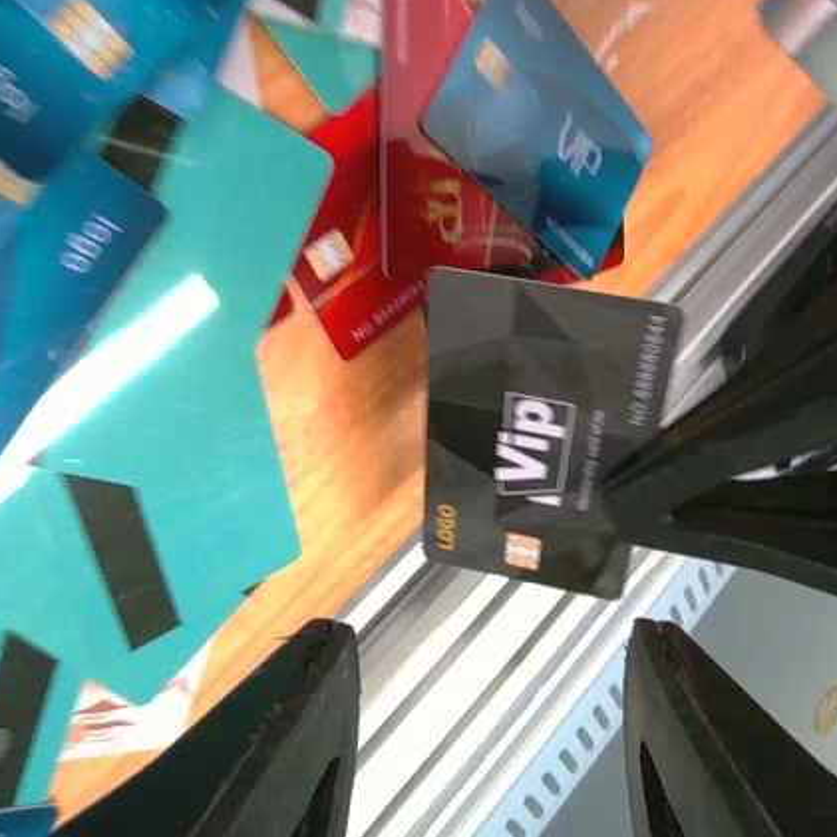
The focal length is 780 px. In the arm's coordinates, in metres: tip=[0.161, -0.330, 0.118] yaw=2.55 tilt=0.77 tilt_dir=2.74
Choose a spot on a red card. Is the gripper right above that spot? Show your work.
Red card: pixel (358, 303)
Where the gripper would land: (157, 426)
Gap right in the image ~ 0.053 m
Gap up in the image ~ 0.020 m
Image right, in the arm's axes = (cos(yaw), sin(yaw)) = (cos(2.55), sin(2.55)) = (-0.830, 0.558)
Image up, in the arm's axes = (-sin(yaw), cos(yaw)) = (-0.558, -0.830)
Move = gap right * image right + gap up * image up = 0.053 * (-0.830, 0.558) + 0.020 * (-0.558, -0.830) = (-0.055, 0.013) m
New position = tip + move = (0.161, -0.330) + (-0.055, 0.013) = (0.106, -0.317) m
Length of the move = sqrt((-0.055)**2 + 0.013**2) = 0.057 m
Lined up (within 0.02 m)? 0.057 >= 0.02, so no
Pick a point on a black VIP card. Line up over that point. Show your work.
Black VIP card: pixel (547, 376)
Where the gripper would land: (157, 426)
Gap right in the image ~ 0.067 m
Gap up in the image ~ 0.010 m
Image right, in the arm's axes = (cos(yaw), sin(yaw)) = (cos(2.55), sin(2.55)) = (-0.830, 0.558)
Image up, in the arm's axes = (-sin(yaw), cos(yaw)) = (-0.558, -0.830)
Move = gap right * image right + gap up * image up = 0.067 * (-0.830, 0.558) + 0.010 * (-0.558, -0.830) = (-0.061, 0.029) m
New position = tip + move = (0.161, -0.330) + (-0.061, 0.029) = (0.100, -0.301) m
Length of the move = sqrt((-0.061)**2 + 0.029**2) = 0.068 m
Lined up before moving (within 0.02 m)? 0.068 >= 0.02, so no
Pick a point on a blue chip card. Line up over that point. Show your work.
Blue chip card: pixel (525, 112)
Where the gripper would land: (157, 426)
Gap right in the image ~ 0.109 m
Gap up in the image ~ 0.067 m
Image right, in the arm's axes = (cos(yaw), sin(yaw)) = (cos(2.55), sin(2.55)) = (-0.830, 0.558)
Image up, in the arm's axes = (-sin(yaw), cos(yaw)) = (-0.558, -0.830)
Move = gap right * image right + gap up * image up = 0.109 * (-0.830, 0.558) + 0.067 * (-0.558, -0.830) = (-0.128, 0.005) m
New position = tip + move = (0.161, -0.330) + (-0.128, 0.005) = (0.033, -0.325) m
Length of the move = sqrt((-0.128)**2 + 0.005**2) = 0.128 m
Lined up before moving (within 0.02 m)? 0.128 >= 0.02, so no
